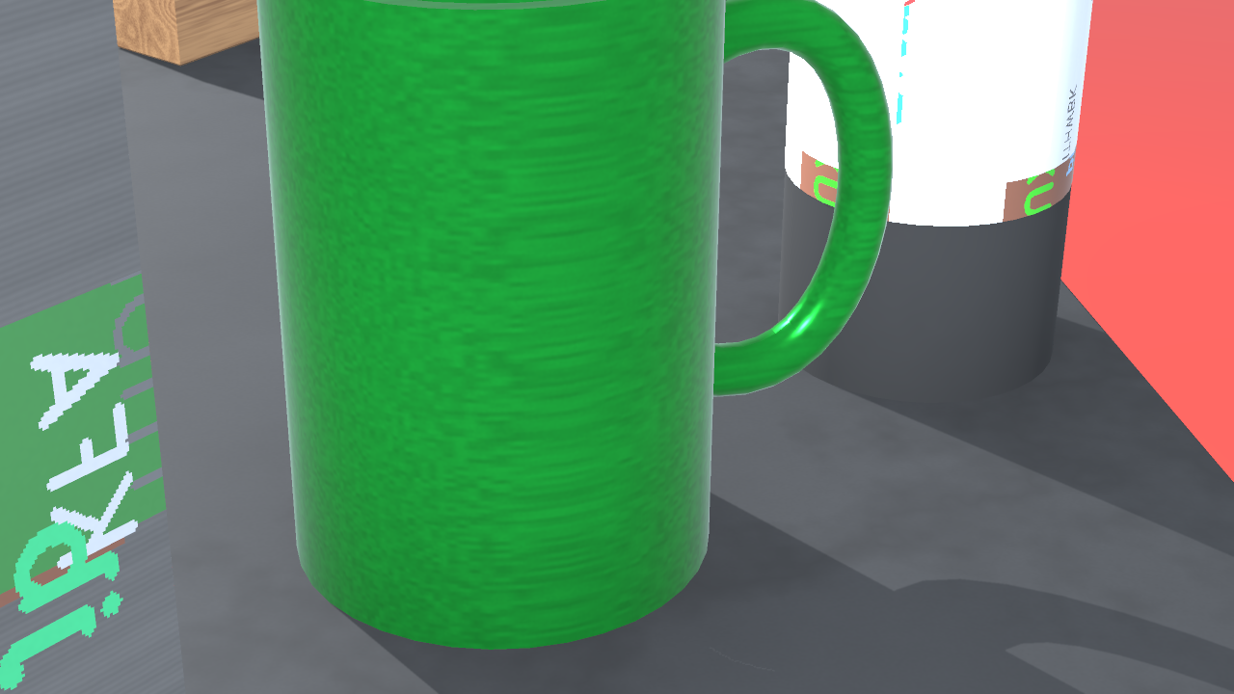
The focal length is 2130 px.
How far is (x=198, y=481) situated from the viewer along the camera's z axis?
41.1cm

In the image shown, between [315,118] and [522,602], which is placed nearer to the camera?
[315,118]

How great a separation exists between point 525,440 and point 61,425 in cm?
16.8

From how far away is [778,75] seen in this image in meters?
0.616

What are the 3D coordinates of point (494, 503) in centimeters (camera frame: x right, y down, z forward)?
(-2.0, 2.6, 34.9)

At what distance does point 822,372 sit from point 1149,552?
0.282 feet

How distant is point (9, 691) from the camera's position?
0.183 m

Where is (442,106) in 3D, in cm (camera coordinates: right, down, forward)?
(-2.6, -3.6, 31.8)

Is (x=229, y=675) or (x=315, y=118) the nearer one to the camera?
(x=315, y=118)

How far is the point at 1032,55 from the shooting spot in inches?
16.15

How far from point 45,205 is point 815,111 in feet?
0.895

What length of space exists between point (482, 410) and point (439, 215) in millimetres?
34

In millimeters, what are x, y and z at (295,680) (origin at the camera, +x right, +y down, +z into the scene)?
(-53, 55, 354)

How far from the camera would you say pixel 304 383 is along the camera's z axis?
0.358 meters

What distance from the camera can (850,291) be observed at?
1.288 ft

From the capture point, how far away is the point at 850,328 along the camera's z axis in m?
0.439

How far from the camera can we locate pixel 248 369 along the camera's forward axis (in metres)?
0.452

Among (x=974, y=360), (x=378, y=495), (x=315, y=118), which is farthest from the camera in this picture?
(x=974, y=360)

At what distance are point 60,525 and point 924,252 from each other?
269mm

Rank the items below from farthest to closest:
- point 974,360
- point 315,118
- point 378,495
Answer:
point 974,360
point 378,495
point 315,118

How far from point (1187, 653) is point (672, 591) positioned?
8.9cm

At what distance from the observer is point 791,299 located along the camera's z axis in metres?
0.452
